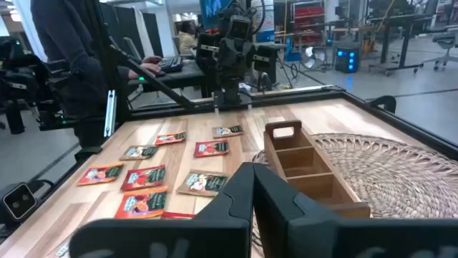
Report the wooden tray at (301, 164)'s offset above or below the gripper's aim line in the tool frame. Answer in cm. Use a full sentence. The up/down offset of the wooden tray at (301, 164) from the tool axis, in the gripper's own frame, is 13.0 cm down.
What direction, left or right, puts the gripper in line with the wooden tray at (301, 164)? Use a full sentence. The wooden tray lies to the gripper's right.
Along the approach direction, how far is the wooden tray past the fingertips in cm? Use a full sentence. The wooden tray lies ahead of the gripper tips, along the gripper axis, by 24.2 cm.
